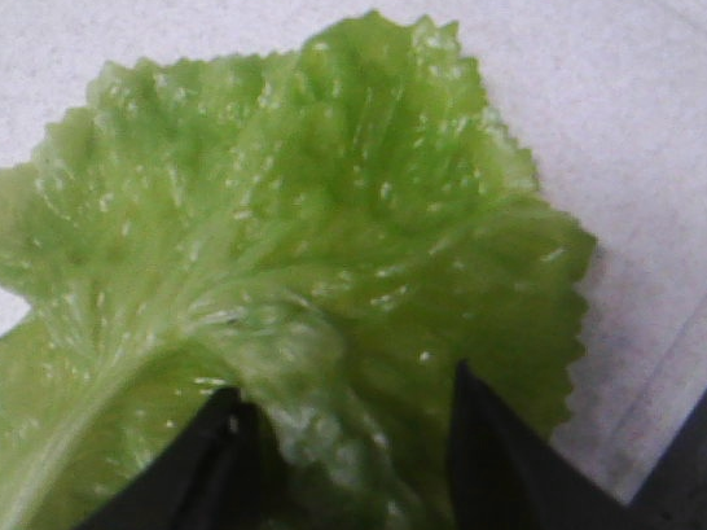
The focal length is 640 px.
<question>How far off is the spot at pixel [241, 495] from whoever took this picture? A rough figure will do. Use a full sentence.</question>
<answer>From the viewpoint of this photo, the spot at pixel [241, 495] is 0.10 m away.</answer>
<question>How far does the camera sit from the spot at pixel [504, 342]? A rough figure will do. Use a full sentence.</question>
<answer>The estimated depth of the spot at pixel [504, 342] from the camera is 0.12 m.</answer>
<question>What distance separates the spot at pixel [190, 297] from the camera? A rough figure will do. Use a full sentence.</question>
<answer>The z-distance from the camera to the spot at pixel [190, 297] is 0.11 m.</answer>
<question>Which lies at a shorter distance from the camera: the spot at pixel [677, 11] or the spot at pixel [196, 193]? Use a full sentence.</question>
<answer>Between the spot at pixel [677, 11] and the spot at pixel [196, 193], the one that comes first in depth is the spot at pixel [196, 193].</answer>
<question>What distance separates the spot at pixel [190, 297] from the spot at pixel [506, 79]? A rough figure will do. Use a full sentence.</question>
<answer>A string stretched from the spot at pixel [190, 297] to the spot at pixel [506, 79] would measure 0.08 m.</answer>
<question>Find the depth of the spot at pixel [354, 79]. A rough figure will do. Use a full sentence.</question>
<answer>The estimated depth of the spot at pixel [354, 79] from the camera is 0.13 m.</answer>
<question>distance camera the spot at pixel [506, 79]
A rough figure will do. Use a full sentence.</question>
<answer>From the viewpoint of this photo, the spot at pixel [506, 79] is 0.14 m away.</answer>
